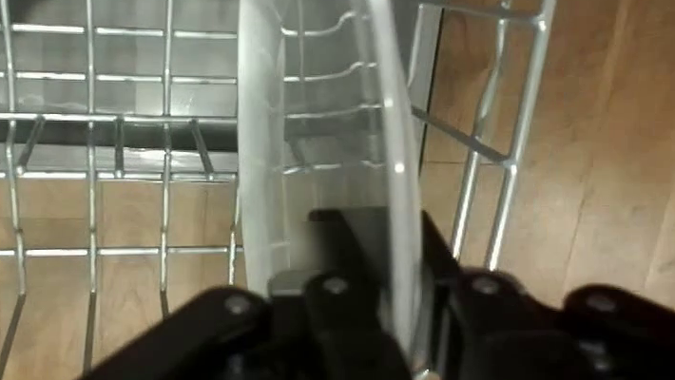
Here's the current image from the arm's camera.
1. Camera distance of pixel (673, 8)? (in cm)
108.6 cm
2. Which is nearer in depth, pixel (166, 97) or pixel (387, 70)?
pixel (387, 70)
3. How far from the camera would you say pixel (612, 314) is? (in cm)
12.3 cm
